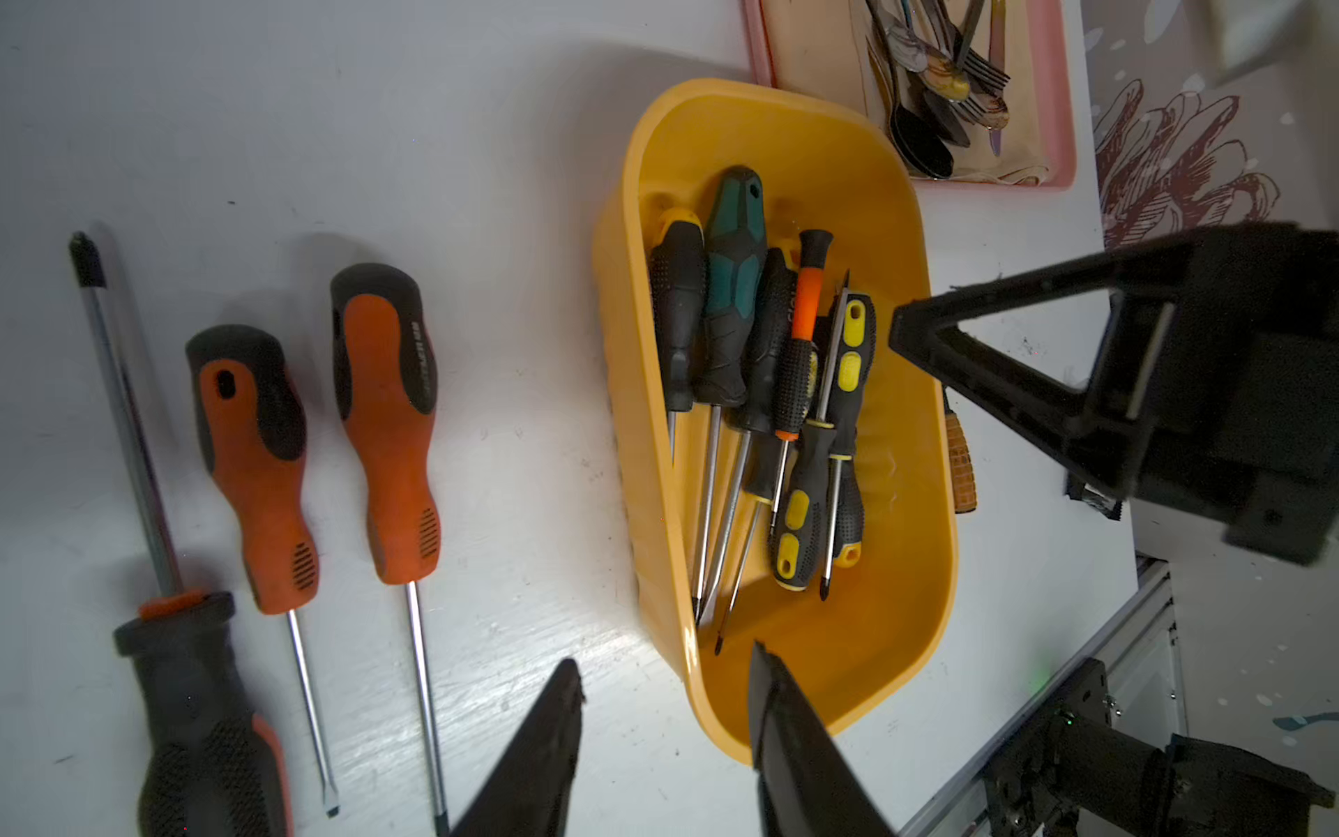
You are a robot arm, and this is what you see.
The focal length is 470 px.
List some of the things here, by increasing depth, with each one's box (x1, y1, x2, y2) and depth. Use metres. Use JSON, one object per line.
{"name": "orange black screwdriver", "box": [69, 233, 292, 837], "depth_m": 0.131}
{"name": "orange black screwdriver", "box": [186, 325, 339, 817], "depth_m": 0.136}
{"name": "orange black screwdriver", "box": [331, 264, 448, 835], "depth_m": 0.148}
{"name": "yellow black screwdriver", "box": [649, 207, 706, 464], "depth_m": 0.205}
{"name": "yellow plastic bin", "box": [593, 80, 957, 763], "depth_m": 0.223}
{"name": "orange black screwdriver", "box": [769, 229, 833, 532], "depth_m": 0.227}
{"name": "metal spoon", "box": [877, 19, 929, 73], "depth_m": 0.313}
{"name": "metal spoon", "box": [914, 84, 971, 148], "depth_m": 0.325}
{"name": "metal spoon", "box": [918, 50, 971, 101], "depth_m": 0.325}
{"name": "metal spoon", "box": [953, 91, 1009, 131], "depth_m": 0.351}
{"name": "pink tray", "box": [743, 0, 1077, 190], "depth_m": 0.424}

